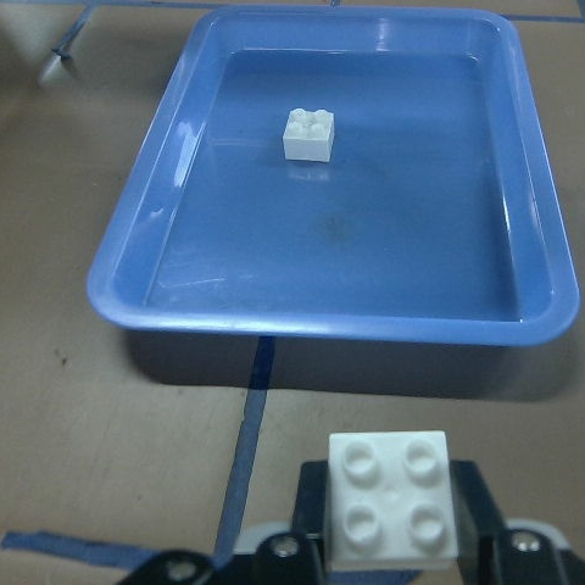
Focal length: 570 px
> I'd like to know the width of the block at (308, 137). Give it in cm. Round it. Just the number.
3
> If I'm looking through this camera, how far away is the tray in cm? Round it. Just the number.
36
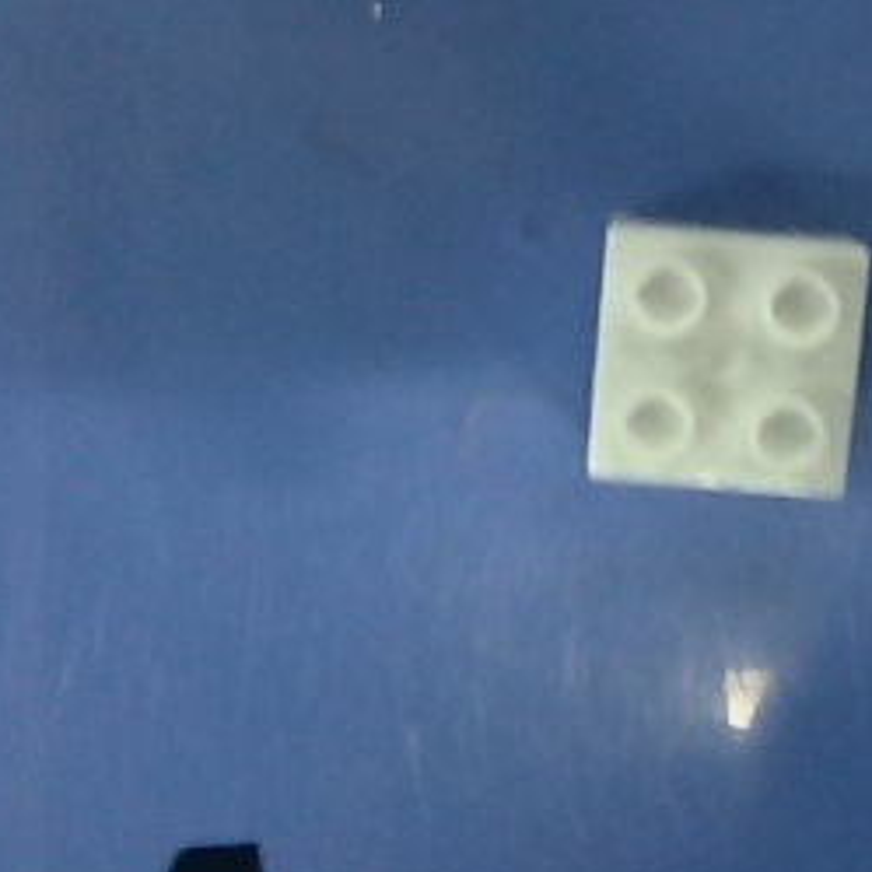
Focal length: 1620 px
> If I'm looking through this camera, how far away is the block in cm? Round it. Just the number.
20
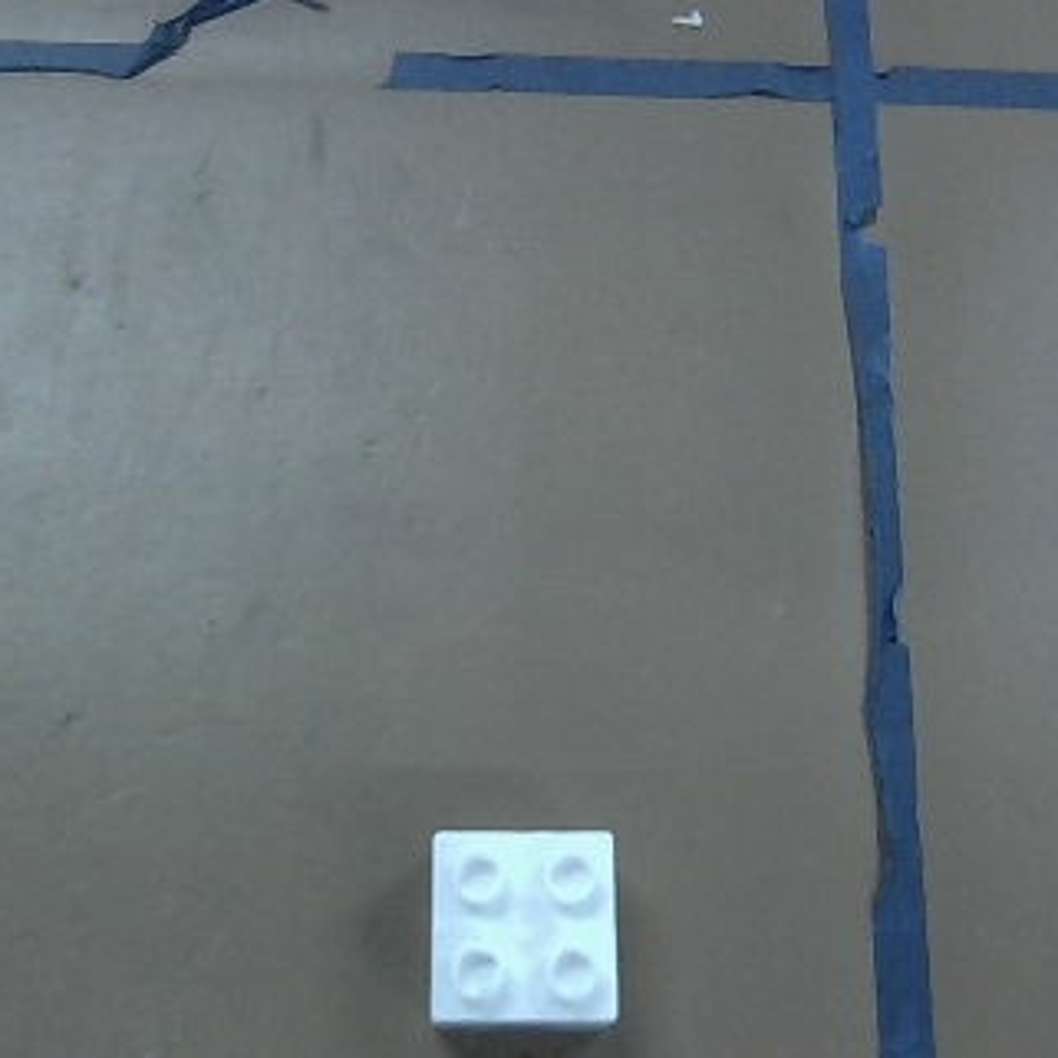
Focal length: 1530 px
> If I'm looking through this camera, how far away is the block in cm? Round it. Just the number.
26
